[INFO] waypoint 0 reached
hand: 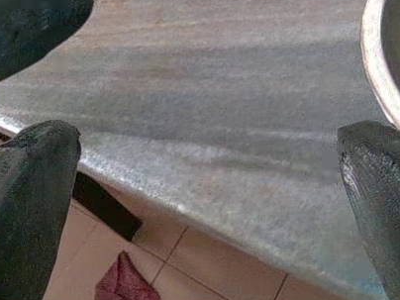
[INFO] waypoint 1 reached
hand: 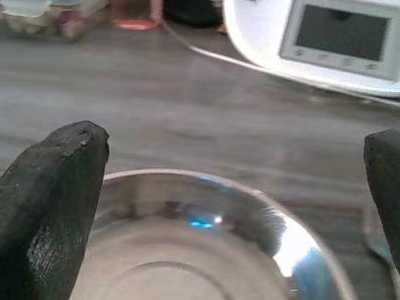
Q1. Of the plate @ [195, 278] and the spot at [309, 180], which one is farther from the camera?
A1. I'd go with the spot at [309, 180].

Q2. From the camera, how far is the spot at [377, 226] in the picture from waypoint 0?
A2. The spot at [377, 226] in the picture from waypoint 0 sits about 8.3 cm away.

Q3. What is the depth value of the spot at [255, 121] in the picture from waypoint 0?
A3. Looks like 14.8 cm.

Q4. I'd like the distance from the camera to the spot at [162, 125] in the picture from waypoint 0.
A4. 17.0 cm or so.

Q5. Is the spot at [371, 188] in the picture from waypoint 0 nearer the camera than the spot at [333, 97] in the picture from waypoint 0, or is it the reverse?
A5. Looks like the spot at [371, 188] in the picture from waypoint 0.

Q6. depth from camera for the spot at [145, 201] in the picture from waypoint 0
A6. Somewhere near 15.6 cm.

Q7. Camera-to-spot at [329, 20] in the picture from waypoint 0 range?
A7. Its depth is about 16.2 cm.

